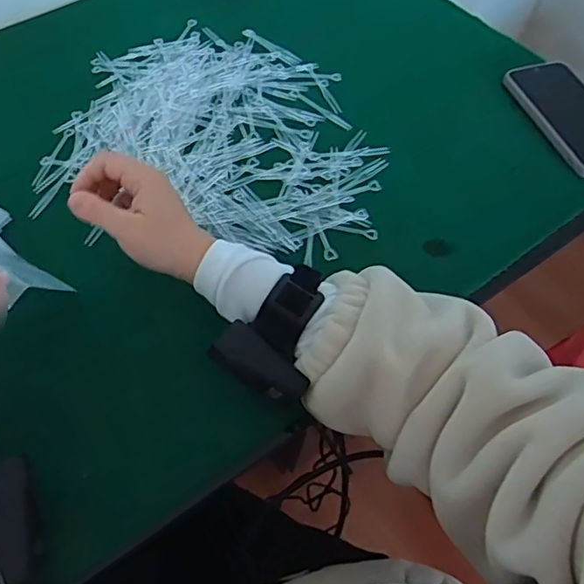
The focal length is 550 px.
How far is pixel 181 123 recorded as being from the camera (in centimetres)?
56.4

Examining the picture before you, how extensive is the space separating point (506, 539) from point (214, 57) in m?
0.546

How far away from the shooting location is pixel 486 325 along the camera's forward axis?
40.6 centimetres

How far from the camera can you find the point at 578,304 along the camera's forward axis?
143.1cm

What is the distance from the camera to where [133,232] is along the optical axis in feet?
1.293

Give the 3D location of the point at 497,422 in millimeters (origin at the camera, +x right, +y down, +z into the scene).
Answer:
(122, 78, 357)

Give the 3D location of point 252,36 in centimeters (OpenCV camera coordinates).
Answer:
(-4.8, -30.7, 64.8)

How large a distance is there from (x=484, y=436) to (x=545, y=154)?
0.348m

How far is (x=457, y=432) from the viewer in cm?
36.5

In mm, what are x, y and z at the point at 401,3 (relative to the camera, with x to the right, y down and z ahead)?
(129, -347, 670)

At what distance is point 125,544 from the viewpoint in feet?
1.543

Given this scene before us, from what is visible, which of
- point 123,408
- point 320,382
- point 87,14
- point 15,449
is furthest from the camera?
point 87,14

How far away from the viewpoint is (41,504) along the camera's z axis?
0.450 m

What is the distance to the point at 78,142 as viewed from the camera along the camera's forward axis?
1.786 ft

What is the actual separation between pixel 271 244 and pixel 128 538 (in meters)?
0.285

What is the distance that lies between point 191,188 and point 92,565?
34.3 cm

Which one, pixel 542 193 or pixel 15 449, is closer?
pixel 15 449

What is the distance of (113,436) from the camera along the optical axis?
0.499m

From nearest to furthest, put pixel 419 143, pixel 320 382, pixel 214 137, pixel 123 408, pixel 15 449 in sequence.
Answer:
pixel 320 382
pixel 15 449
pixel 123 408
pixel 214 137
pixel 419 143

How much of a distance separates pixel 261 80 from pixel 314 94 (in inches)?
2.46

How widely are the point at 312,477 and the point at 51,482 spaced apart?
0.760 ft

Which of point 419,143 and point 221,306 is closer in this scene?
point 221,306

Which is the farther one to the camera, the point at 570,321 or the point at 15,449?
the point at 570,321
